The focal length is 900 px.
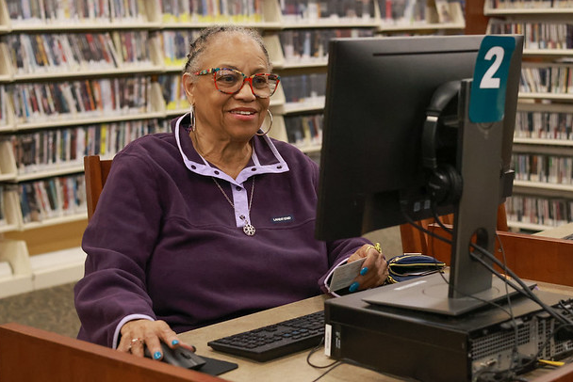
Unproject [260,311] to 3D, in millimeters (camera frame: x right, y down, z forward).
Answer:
(-55, 258, 1907)

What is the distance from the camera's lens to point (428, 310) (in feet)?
4.55

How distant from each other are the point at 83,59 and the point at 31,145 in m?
0.58

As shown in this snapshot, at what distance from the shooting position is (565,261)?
214cm

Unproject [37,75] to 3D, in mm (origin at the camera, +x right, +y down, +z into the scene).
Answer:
(-1367, -633, 4963)

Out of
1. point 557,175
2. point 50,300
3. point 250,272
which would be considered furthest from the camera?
point 557,175

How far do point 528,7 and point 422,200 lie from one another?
15.7ft

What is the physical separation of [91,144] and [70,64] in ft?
1.63

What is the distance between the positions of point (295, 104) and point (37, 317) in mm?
2593

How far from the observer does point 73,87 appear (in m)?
5.18

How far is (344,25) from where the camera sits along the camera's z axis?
22.0 feet

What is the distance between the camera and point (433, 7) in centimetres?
768

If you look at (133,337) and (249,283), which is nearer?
(133,337)

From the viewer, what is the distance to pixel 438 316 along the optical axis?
1.39m

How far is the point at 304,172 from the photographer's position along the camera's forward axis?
84.3 inches

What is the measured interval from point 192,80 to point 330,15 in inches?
183

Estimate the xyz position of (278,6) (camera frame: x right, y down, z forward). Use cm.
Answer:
(-5, -127, 616)

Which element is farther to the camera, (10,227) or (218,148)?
(10,227)

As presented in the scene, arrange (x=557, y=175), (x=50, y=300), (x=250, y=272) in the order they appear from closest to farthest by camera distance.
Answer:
(x=250, y=272) < (x=50, y=300) < (x=557, y=175)

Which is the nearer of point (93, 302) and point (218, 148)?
point (93, 302)

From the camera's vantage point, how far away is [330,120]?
1361mm

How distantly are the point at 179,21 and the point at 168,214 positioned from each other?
12.8 ft

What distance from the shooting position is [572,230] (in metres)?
2.52
